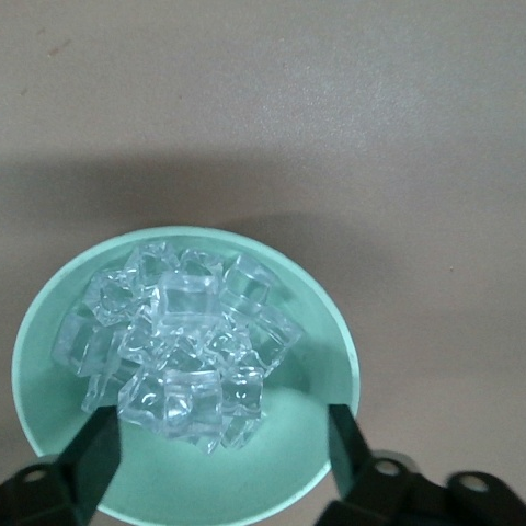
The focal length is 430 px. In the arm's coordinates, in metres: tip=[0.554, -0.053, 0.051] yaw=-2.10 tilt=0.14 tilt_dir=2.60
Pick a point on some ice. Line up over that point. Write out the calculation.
Ice: at (194, 393)
Spot straight below the gripper: (226, 379)
Offset right in the image ≈ -0.015 m
Offset up in the image ≈ -0.008 m
Image right, in the arm's axes = (cos(yaw), sin(yaw)) = (cos(-2.10), sin(-2.10)) = (-0.505, -0.863)
Image up, in the arm's axes = (-sin(yaw), cos(yaw)) = (0.863, -0.505)
Move = offset right * image right + offset up * image up = -0.015 * (-0.505, -0.863) + (-0.008) * (0.863, -0.505) = (0.001, 0.017) m
Goal = tip + move = (0.554, -0.053) + (0.001, 0.017) = (0.555, -0.036) m
Length of the move = sqrt(0.001^2 + 0.017^2) = 0.017 m
Lined up before moving (within 0.02 m)? 0.017 < 0.02, so yes
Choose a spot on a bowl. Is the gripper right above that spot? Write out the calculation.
Bowl: at (167, 482)
Spot straight below the gripper: (226, 379)
Offset right in the image ≈ -0.029 m
Offset up in the image ≈ -0.049 m
Image right, in the arm's axes = (cos(yaw), sin(yaw)) = (cos(-2.10), sin(-2.10)) = (-0.505, -0.863)
Image up, in the arm's axes = (-sin(yaw), cos(yaw)) = (0.863, -0.505)
Move = offset right * image right + offset up * image up = -0.029 * (-0.505, -0.863) + (-0.049) * (0.863, -0.505) = (-0.028, 0.050) m
Goal = tip + move = (0.554, -0.053) + (-0.028, 0.050) = (0.526, -0.003) m
Length of the move = sqrt((-0.028)^2 + 0.050^2) = 0.057 m
Lined up (within 0.02 m)? 0.057 >= 0.02, so no
